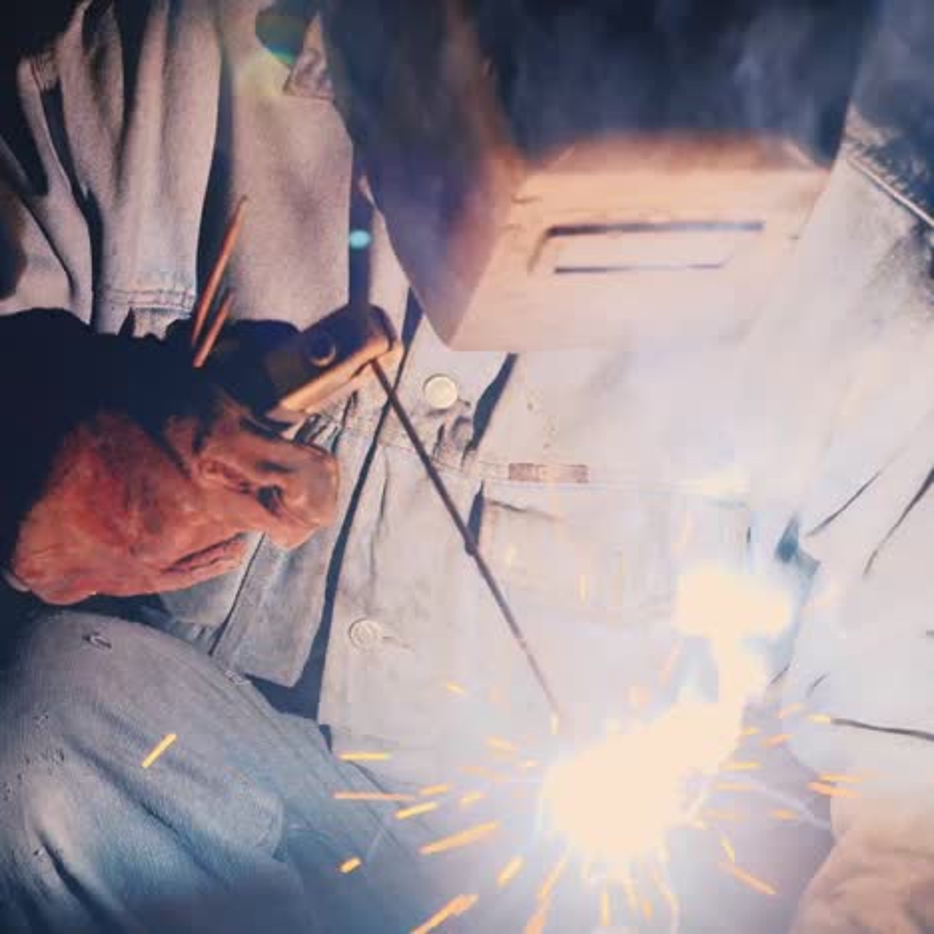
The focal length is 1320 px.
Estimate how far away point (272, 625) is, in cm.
82.3
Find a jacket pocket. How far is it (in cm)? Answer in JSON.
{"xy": [603, 581], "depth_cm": 79.0}
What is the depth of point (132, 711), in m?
0.782
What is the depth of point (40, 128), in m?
0.733
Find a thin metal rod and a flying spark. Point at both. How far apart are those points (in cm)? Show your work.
Thin metal rod: pixel (467, 537), depth ≈ 68.3 cm
Flying spark: pixel (372, 797), depth ≈ 85.5 cm
Difference in the image plane ≈ 18.8 cm
Depth difference = 85.5 − 68.3 = 17.2 cm
Straight-line distance = √(difference in the image plane² + depth difference²) = √(18.8² + 17.2²) = 25.5 cm
